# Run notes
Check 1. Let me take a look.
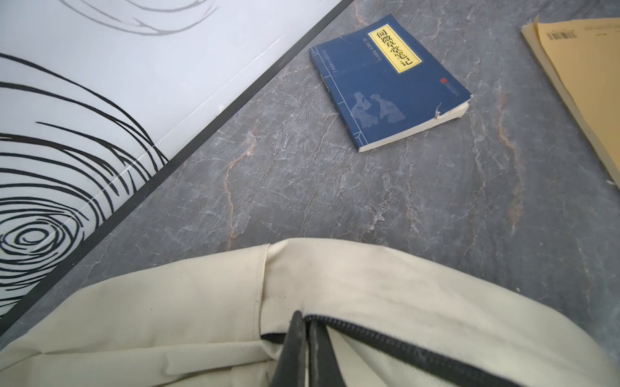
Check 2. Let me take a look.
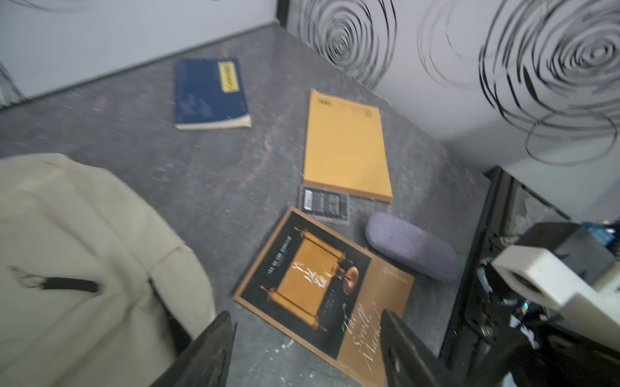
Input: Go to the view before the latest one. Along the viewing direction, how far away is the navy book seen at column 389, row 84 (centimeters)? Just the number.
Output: 27.2
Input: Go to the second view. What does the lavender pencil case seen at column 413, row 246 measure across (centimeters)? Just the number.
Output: 6.2
